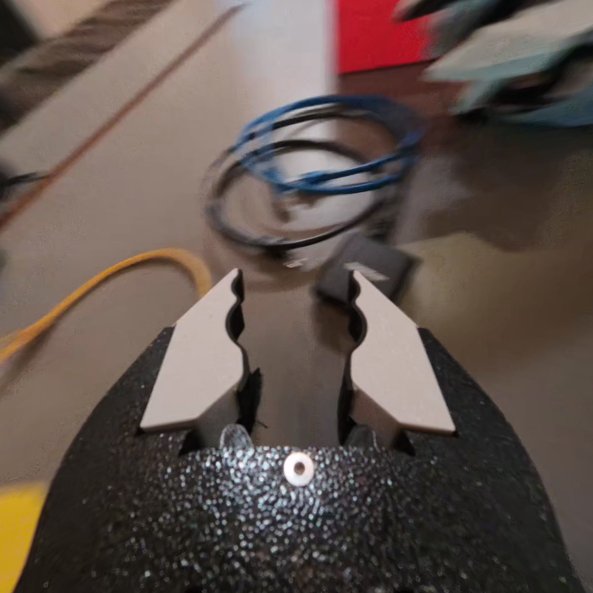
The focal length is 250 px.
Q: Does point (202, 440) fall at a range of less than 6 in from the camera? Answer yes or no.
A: yes
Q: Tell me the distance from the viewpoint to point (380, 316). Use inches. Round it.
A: approx. 4 in
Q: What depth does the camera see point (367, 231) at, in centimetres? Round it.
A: approx. 20 cm
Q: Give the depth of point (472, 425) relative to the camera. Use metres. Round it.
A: approx. 0.06 m
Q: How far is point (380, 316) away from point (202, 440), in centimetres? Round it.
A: approx. 7 cm
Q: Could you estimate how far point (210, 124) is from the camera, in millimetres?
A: approx. 300 mm
